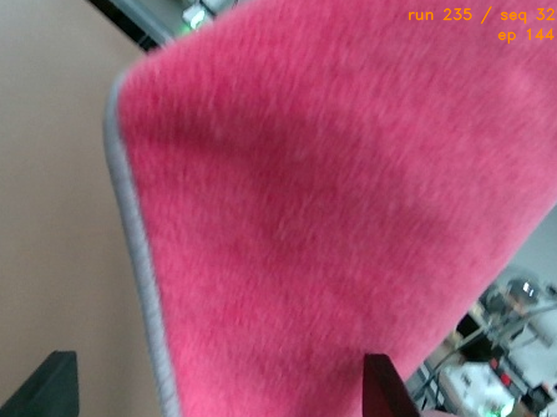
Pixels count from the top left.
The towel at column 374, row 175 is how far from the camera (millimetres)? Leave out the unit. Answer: 132
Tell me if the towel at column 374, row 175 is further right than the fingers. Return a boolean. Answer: true
